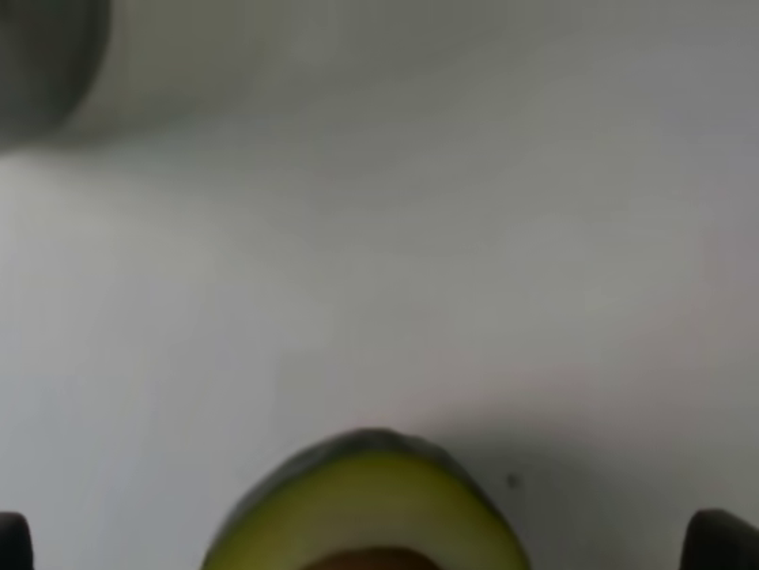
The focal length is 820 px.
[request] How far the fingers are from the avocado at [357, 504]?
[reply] It's 2.1 cm.
